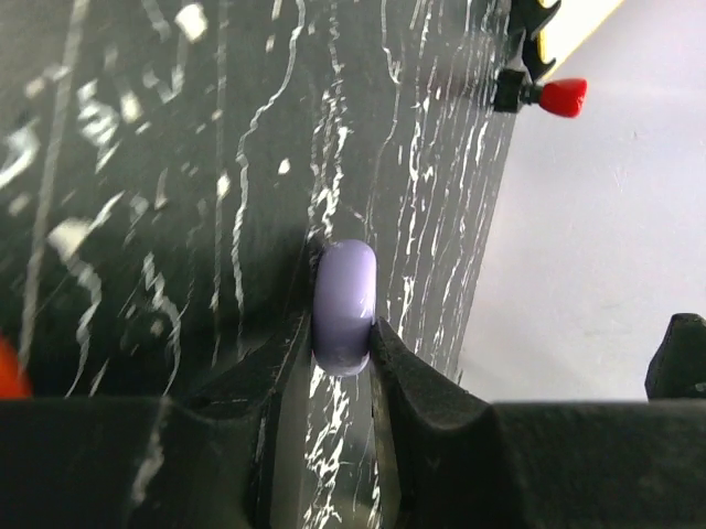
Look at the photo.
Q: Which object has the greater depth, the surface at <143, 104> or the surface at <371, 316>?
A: the surface at <371, 316>
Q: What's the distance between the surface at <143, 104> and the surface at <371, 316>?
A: ~8.9 centimetres
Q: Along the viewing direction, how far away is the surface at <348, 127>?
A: ~15.9 centimetres
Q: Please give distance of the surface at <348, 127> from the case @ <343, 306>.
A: ~6.8 centimetres
